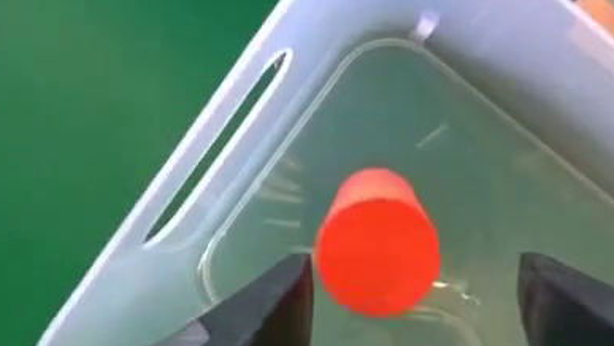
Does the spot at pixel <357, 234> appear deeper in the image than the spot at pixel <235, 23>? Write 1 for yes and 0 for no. 0
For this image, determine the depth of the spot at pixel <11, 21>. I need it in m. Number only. 0.191
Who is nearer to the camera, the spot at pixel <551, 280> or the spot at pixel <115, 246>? spot at pixel <551, 280>
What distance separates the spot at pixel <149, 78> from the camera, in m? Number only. 0.189
